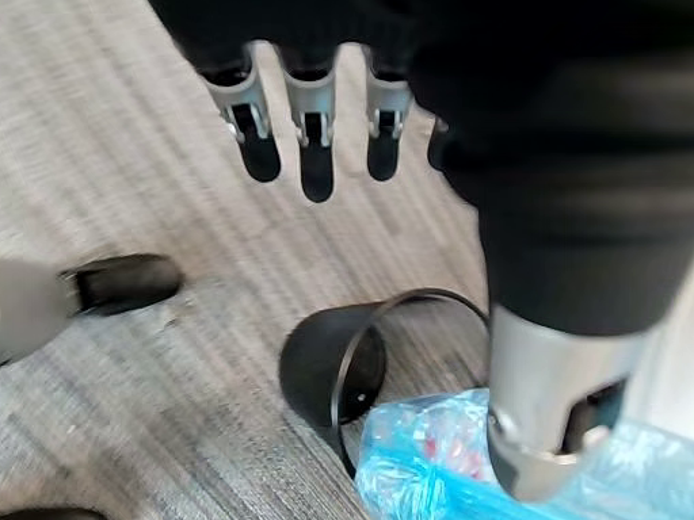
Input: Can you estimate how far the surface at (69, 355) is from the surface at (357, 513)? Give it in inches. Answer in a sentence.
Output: As the crow flies, the surface at (357, 513) to the surface at (69, 355) is 18.1 inches.
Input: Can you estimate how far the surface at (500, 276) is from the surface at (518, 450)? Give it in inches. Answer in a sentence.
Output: As the crow flies, the surface at (518, 450) to the surface at (500, 276) is 1.4 inches.
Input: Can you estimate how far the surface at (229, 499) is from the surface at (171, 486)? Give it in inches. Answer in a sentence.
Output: As the crow flies, the surface at (171, 486) to the surface at (229, 499) is 3.1 inches.
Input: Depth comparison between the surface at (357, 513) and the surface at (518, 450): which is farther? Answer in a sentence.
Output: Of the surface at (357, 513) and the surface at (518, 450), the one sitting further away is the surface at (357, 513).
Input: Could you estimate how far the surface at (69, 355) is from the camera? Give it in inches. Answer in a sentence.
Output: In this image, the depth of the surface at (69, 355) is roughly 19.1 inches.
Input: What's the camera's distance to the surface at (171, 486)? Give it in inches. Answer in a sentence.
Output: The scene depth at the surface at (171, 486) is 20.5 inches.
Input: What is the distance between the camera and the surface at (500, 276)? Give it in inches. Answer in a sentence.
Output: The camera is separated from the surface at (500, 276) by 2.3 inches.
